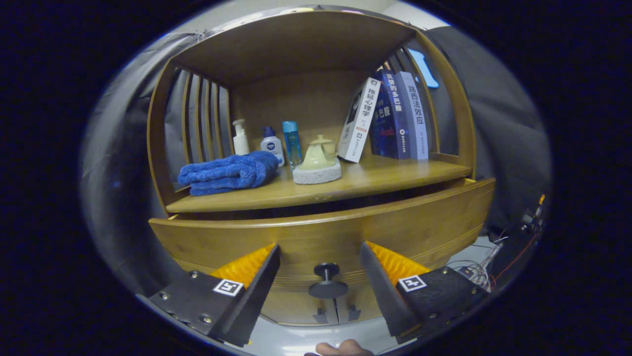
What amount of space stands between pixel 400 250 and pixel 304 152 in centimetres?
42.9

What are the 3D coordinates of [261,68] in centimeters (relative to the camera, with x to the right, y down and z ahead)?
(-17.4, -40.1, 34.0)

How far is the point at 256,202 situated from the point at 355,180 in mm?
132

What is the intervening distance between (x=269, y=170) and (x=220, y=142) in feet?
0.86

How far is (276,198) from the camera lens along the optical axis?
18.3 centimetres

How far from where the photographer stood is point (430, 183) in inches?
7.44

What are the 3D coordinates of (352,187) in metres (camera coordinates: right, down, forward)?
(0.039, 0.004, 0.188)

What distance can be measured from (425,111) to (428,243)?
12.26 inches

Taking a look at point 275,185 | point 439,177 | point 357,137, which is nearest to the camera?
point 439,177

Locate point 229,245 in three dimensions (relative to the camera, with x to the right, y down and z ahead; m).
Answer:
(-0.093, 0.073, 0.139)

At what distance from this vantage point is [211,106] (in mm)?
337

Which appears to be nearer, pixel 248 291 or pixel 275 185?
pixel 248 291

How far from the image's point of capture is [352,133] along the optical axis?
345 mm

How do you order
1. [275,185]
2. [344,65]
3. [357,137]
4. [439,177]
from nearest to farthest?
[439,177] < [275,185] < [357,137] < [344,65]

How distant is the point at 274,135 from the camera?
0.43 metres

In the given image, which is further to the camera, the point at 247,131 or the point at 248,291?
the point at 247,131

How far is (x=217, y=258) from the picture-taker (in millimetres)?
142

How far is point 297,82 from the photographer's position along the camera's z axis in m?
0.44

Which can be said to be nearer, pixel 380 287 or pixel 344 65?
pixel 380 287

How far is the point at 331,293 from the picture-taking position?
10.9 centimetres

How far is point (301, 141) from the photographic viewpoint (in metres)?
0.50

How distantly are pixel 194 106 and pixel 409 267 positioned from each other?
49.4 cm

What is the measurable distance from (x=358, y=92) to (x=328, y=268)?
0.48 meters
